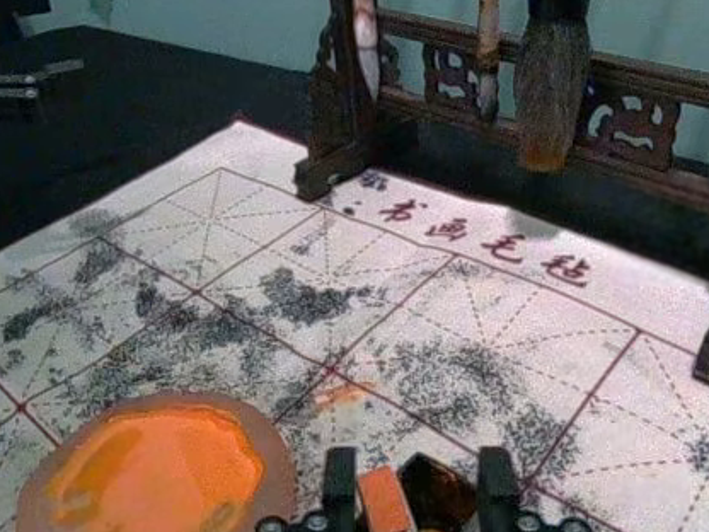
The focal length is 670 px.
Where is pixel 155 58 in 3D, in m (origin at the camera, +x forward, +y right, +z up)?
(0.680, -0.199, 0.208)

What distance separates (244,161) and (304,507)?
0.933ft

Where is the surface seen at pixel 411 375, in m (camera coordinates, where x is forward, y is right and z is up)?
(0.292, 0.025, -0.048)

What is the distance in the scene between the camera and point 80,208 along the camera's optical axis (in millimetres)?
447

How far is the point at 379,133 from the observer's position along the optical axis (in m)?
0.43

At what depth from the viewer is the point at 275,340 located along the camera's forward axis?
32.3 cm

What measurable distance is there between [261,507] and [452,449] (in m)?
0.07

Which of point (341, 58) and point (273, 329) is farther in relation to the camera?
point (341, 58)

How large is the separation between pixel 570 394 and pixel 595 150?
4.63 inches

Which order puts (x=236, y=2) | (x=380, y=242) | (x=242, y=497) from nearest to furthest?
(x=242, y=497) < (x=380, y=242) < (x=236, y=2)

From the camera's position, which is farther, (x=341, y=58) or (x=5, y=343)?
(x=341, y=58)

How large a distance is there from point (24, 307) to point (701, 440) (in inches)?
13.13

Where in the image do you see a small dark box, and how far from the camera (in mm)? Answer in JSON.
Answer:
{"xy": [445, 490], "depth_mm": 204}

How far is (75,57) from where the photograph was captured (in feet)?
2.34

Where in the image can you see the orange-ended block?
(387, 517)

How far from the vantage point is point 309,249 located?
38.0cm

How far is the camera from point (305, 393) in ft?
0.96

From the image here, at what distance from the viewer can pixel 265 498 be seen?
0.24 m

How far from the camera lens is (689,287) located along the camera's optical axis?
31.3cm
